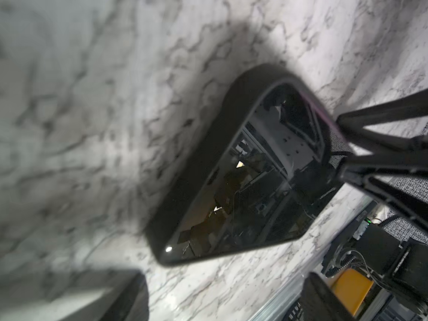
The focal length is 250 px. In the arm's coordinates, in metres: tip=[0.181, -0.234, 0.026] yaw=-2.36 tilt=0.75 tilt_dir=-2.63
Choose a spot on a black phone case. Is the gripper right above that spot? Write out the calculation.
Black phone case: at (204, 151)
Going straight down, the gripper lands at: (201, 267)
Offset right in the picture ≈ 0.010 m
Offset up in the picture ≈ 0.046 m
Picture right, in the arm's axes = (cos(yaw), sin(yaw)) = (cos(-2.36), sin(-2.36)) = (-0.710, -0.704)
Picture up, in the arm's axes = (-sin(yaw), cos(yaw)) = (0.704, -0.710)
Move = offset right · picture right + offset up · picture up = 0.010 · (-0.710, -0.704) + 0.046 · (0.704, -0.710) = (0.025, -0.040) m
New position = tip + move = (0.181, -0.234) + (0.025, -0.040) = (0.206, -0.274) m
Distance to move = √(0.025² + (-0.040)²) = 0.047 m
Lined up (within 0.02 m)? 0.047 ≥ 0.02, so no
